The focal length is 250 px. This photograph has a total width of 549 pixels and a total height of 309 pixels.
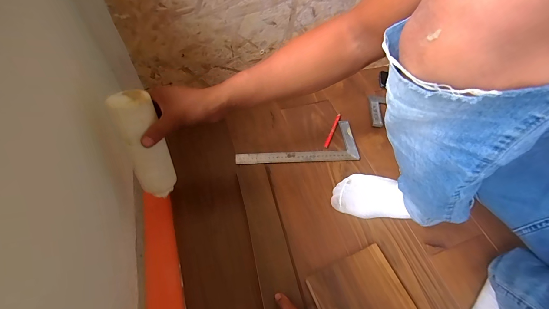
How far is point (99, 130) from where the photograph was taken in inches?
24.34

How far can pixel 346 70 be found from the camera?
0.406m

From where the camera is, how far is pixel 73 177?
631 mm

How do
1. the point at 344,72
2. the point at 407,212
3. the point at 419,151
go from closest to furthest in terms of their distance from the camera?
the point at 419,151, the point at 344,72, the point at 407,212

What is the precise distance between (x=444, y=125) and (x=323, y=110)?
1.472ft

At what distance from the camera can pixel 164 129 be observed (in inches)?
15.23

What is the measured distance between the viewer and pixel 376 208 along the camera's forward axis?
51.4 cm

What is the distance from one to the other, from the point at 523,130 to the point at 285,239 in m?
0.367

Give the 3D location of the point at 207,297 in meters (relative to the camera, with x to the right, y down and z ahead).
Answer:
(-0.114, 0.243, 0.423)

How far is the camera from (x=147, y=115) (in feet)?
1.238

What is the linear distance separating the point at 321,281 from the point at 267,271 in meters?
0.096

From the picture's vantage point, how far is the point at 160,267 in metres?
0.455

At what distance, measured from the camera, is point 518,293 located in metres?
0.333

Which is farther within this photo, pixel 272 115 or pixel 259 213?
pixel 272 115

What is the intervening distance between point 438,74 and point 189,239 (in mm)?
459

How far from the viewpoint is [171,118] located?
0.384 meters

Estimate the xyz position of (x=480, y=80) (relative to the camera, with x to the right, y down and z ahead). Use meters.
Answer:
(0.162, -0.058, 0.196)

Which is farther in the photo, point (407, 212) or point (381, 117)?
point (381, 117)

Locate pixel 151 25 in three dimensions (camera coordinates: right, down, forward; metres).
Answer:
(-0.248, -0.259, 0.503)

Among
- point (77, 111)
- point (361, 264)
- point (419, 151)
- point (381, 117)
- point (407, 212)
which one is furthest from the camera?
point (381, 117)

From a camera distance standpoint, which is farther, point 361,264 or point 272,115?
point 272,115

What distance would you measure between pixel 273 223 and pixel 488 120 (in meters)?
0.372

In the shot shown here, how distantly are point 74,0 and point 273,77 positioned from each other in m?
0.360
